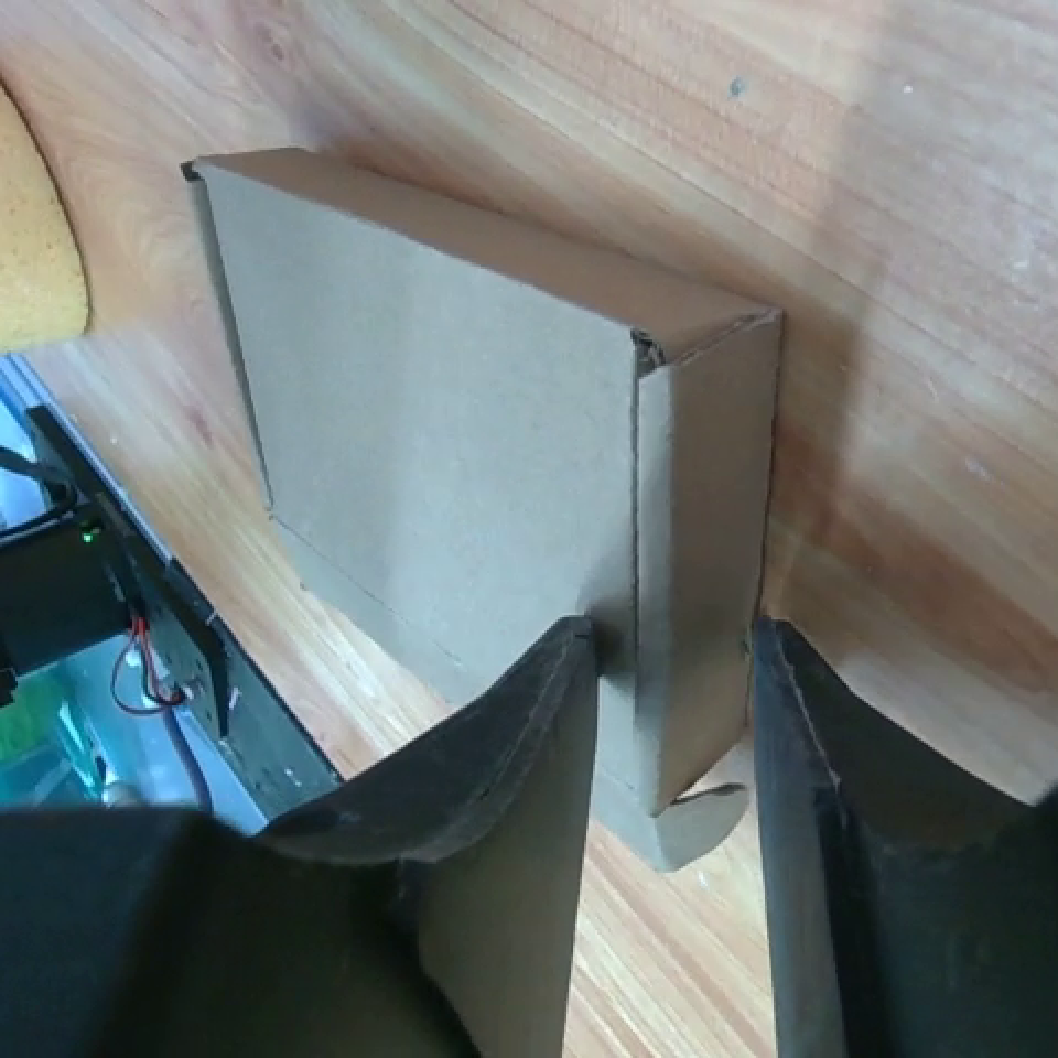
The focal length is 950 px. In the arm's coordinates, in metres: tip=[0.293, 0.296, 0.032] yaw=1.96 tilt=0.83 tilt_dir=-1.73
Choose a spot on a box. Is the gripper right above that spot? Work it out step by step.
Box: at (510, 386)
Spot straight below the gripper: (720, 589)
Gap right in the image ≈ -0.017 m
Gap up in the image ≈ 0.040 m
Image right, in the arm's axes = (cos(yaw), sin(yaw)) = (cos(1.96), sin(1.96)) = (-0.379, 0.925)
Image up, in the arm's axes = (-sin(yaw), cos(yaw)) = (-0.925, -0.379)
Move = gap right · image right + gap up · image up = -0.017 · (-0.379, 0.925) + 0.040 · (-0.925, -0.379) = (-0.031, -0.031) m
Target = tip + move = (0.293, 0.296) + (-0.031, -0.031) = (0.262, 0.265) m
Distance to move = √((-0.031)² + (-0.031)²) = 0.044 m
Lined up (within 0.02 m)? 0.044 ≥ 0.02, so no
